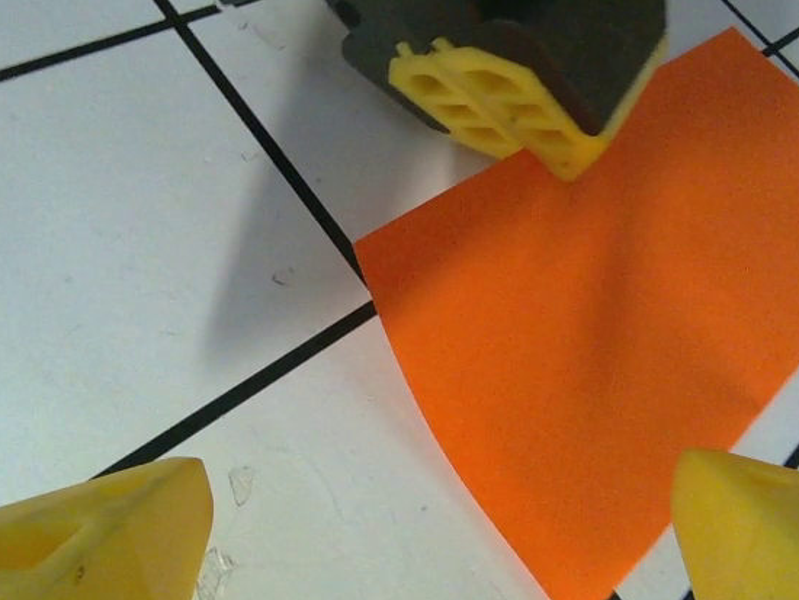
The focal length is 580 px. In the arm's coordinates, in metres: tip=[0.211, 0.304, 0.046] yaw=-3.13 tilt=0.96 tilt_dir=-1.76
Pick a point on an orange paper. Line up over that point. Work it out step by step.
Orange paper: pixel (605, 324)
Spot straight below the gripper: (392, 505)
Gap right in the picture ≈ 0.056 m
Gap up in the picture ≈ 0.044 m
Picture right, in the arm's axes = (cos(yaw), sin(yaw)) = (cos(-3.13), sin(-3.13)) = (-1.000, -0.012)
Picture up, in the arm's axes = (-sin(yaw), cos(yaw)) = (0.012, -1.000)
Move = gap right × picture right + gap up × picture up = 0.056 × (-1.000, -0.012) + 0.044 × (0.012, -1.000) = (-0.055, -0.045) m
Target = tip + move = (0.211, 0.304) + (-0.055, -0.045) = (0.156, 0.259) m
Length of the move = √((-0.055)² + (-0.045)²) = 0.071 m
Already lined up (within 0.02 m)? 0.071 ≥ 0.02, so no
